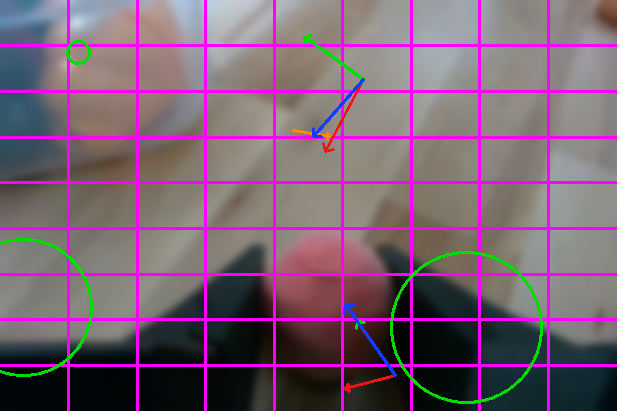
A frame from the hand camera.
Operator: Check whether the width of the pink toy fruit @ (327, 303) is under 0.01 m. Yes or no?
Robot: No
